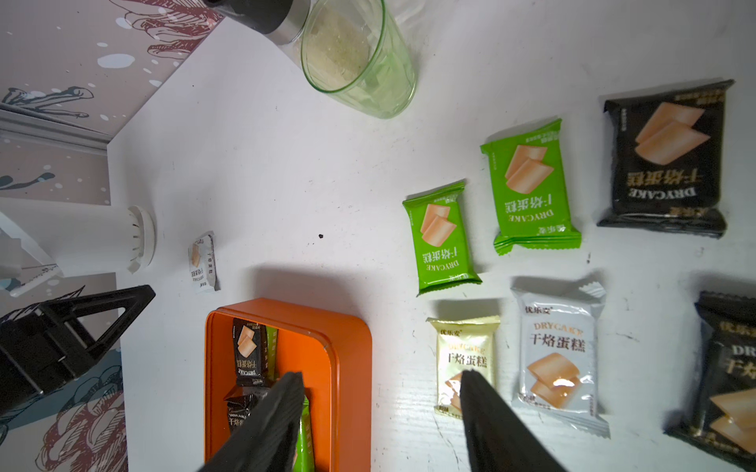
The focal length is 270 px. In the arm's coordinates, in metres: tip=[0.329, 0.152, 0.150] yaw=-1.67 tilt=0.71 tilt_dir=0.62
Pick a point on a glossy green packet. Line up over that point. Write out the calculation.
Glossy green packet: at (529, 185)
Going straight down, the gripper lands at: (463, 307)
Gap right in the picture ≈ 0.049 m
Gap up in the picture ≈ 0.086 m
Picture right, in the arm's axes = (cos(yaw), sin(yaw)) = (cos(-1.67), sin(-1.67)) = (-0.099, -0.995)
Picture up, in the arm's axes = (-sin(yaw), cos(yaw)) = (0.995, -0.099)
Move = gap right * picture right + gap up * picture up = 0.049 * (-0.099, -0.995) + 0.086 * (0.995, -0.099) = (0.081, -0.057) m
Target = tip + move = (0.329, 0.152) + (0.081, -0.057) = (0.410, 0.095) m
Length of the move = sqrt(0.081^2 + (-0.057)^2) = 0.099 m
Lined up before the move (within 0.02 m)? 0.099 >= 0.02, so no
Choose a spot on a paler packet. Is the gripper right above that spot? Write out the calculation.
Paler packet: at (557, 389)
Going straight down, the gripper lands at: (463, 307)
Gap right in the picture ≈ 0.063 m
Gap up in the picture ≈ -0.041 m
Picture right, in the arm's axes = (cos(yaw), sin(yaw)) = (cos(-1.67), sin(-1.67)) = (-0.099, -0.995)
Picture up, in the arm's axes = (-sin(yaw), cos(yaw)) = (0.995, -0.099)
Move = gap right * picture right + gap up * picture up = 0.063 * (-0.099, -0.995) + (-0.041) * (0.995, -0.099) = (-0.047, -0.059) m
Target = tip + move = (0.329, 0.152) + (-0.047, -0.059) = (0.282, 0.093) m
Length of the move = sqrt((-0.047)^2 + (-0.059)^2) = 0.075 m
Lined up (within 0.02 m)? 0.075 >= 0.02, so no
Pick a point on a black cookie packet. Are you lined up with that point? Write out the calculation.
Black cookie packet: at (667, 126)
Going straight down, the gripper lands at: (463, 307)
Gap right in the picture ≈ 0.118 m
Gap up in the picture ≈ 0.111 m
Picture right, in the arm's axes = (cos(yaw), sin(yaw)) = (cos(-1.67), sin(-1.67)) = (-0.099, -0.995)
Picture up, in the arm's axes = (-sin(yaw), cos(yaw)) = (0.995, -0.099)
Move = gap right * picture right + gap up * picture up = 0.118 * (-0.099, -0.995) + 0.111 * (0.995, -0.099) = (0.099, -0.128) m
Target = tip + move = (0.329, 0.152) + (0.099, -0.128) = (0.428, 0.024) m
Length of the move = sqrt(0.099^2 + (-0.128)^2) = 0.162 m
Lined up (within 0.02 m)? 0.162 >= 0.02, so no
